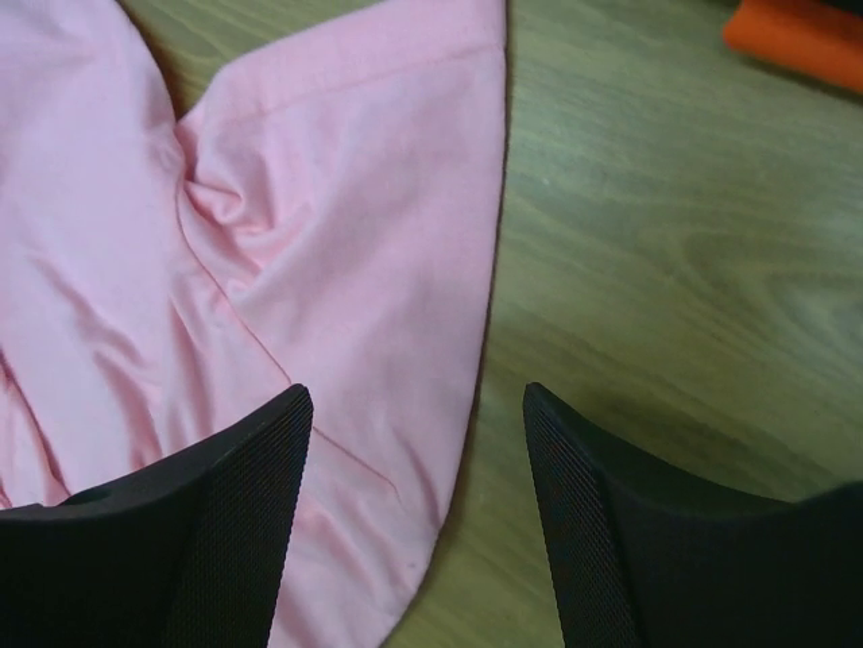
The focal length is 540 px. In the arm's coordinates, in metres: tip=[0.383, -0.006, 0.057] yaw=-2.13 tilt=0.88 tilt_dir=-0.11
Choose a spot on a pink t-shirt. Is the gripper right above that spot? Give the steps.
Pink t-shirt: pixel (271, 239)
Going straight down, the gripper lands at: (472, 373)
Error right in the picture ≈ -0.091 m
Error up in the picture ≈ 0.049 m
Picture right, in the arm's axes = (cos(yaw), sin(yaw)) = (cos(-2.13), sin(-2.13)) = (-0.531, -0.848)
Picture up, in the arm's axes = (-sin(yaw), cos(yaw)) = (0.848, -0.531)
Move = error right · picture right + error up · picture up = -0.091 · (-0.531, -0.848) + 0.049 · (0.848, -0.531) = (0.090, 0.051) m
New position = tip + move = (0.383, -0.006) + (0.090, 0.051) = (0.473, 0.045) m
Distance to move = √(0.090² + 0.051²) = 0.103 m
Lined up (within 0.02 m)? 0.103 ≥ 0.02, so no
